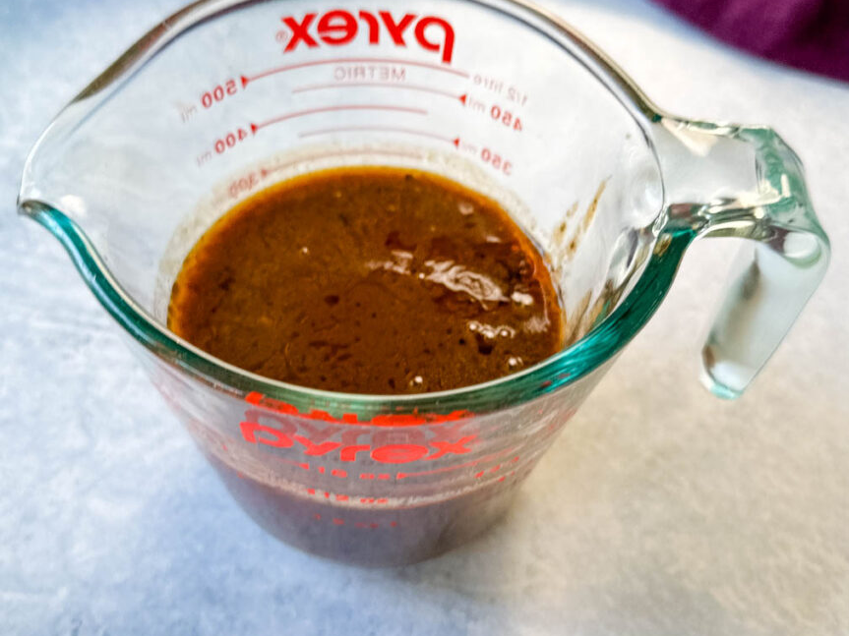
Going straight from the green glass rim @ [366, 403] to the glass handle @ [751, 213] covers 79 mm.
